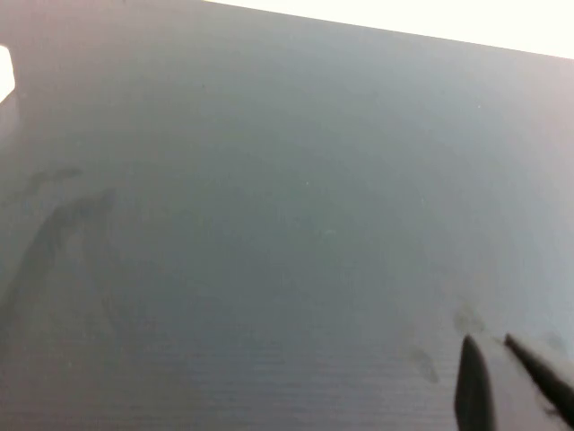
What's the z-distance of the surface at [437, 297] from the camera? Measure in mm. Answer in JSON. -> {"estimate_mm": 241}
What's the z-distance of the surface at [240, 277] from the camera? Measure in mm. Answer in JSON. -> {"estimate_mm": 228}
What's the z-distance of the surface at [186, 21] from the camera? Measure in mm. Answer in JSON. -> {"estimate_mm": 403}
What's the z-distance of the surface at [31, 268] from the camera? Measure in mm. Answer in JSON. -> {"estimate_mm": 211}
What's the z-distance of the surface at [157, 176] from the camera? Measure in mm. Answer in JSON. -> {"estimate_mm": 266}
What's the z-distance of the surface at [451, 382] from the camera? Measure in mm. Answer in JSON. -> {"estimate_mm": 208}
